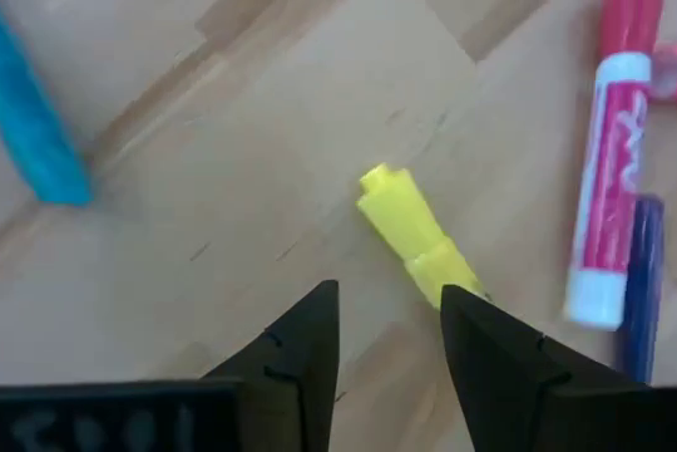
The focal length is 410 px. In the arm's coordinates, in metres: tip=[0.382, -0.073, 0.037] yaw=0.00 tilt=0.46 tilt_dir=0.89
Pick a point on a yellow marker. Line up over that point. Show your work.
Yellow marker: pixel (415, 239)
Where the gripper would land: (371, 290)
Error right in the image ≈ 0.009 m
Error up in the image ≈ 0.016 m
Image right, in the arm's axes = (cos(yaw), sin(yaw)) = (cos(0.00), sin(0.00)) = (1.000, 0.000)
Image up, in the arm's axes = (-sin(yaw), cos(yaw)) = (0.000, 1.000)
Move = error right × image right + error up × image up = 0.009 × (1.000, 0.000) + 0.016 × (0.000, 1.000) = (0.009, 0.016) m
New position = tip + move = (0.382, -0.073) + (0.009, 0.016) = (0.391, -0.057) m
Length of the move = √(0.009² + 0.016²) = 0.018 m
Lined up already (within 0.02 m)? 0.018 < 0.02, so yes
